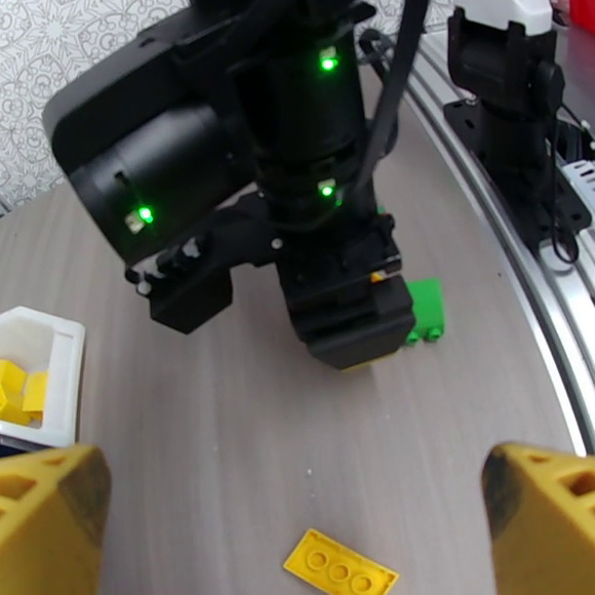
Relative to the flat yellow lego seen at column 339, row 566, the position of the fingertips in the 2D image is higher.
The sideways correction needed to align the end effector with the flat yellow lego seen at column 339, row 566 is 0.029 m to the right.
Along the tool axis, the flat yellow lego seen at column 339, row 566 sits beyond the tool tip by 0.044 m.
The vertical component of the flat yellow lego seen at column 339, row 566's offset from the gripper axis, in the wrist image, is 0.168 m down.
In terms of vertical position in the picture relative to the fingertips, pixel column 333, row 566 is further down.
